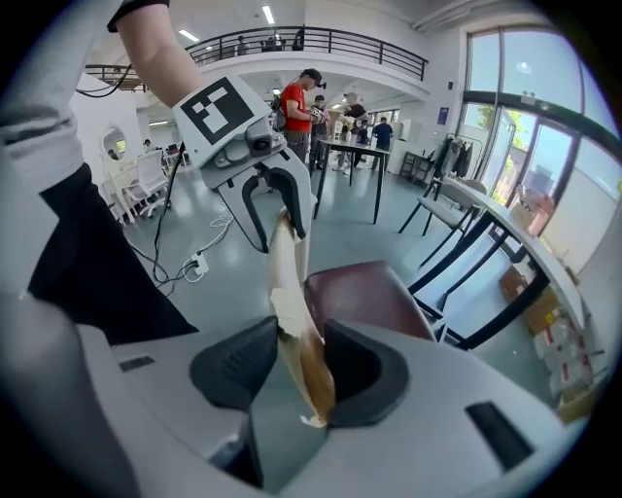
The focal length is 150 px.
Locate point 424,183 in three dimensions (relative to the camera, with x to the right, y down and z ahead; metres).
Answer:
(3.338, -1.775, 3.182)

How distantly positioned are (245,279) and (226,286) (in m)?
0.138

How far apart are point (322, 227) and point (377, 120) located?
5.533m

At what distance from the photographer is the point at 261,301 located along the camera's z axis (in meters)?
0.885

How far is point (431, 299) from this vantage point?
2.966ft

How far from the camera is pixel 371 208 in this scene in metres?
1.880

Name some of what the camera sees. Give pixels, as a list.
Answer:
- brown seat [364,297]
- banana [291,293]

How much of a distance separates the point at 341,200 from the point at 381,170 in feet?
2.555

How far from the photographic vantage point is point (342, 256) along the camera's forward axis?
120.4 cm

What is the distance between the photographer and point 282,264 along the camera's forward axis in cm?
14.1

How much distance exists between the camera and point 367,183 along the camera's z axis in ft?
8.919

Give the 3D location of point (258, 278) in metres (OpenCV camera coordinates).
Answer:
(-0.326, 0.223, 1.004)

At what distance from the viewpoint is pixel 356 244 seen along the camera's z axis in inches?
51.79

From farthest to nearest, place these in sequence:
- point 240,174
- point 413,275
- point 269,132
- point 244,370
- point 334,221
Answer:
1. point 334,221
2. point 413,275
3. point 240,174
4. point 269,132
5. point 244,370

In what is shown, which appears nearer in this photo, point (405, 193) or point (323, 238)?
point (323, 238)

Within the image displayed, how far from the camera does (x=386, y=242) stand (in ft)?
4.456

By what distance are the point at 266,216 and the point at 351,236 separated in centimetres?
93.8

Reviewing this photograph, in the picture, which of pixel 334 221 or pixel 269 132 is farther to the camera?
pixel 334 221
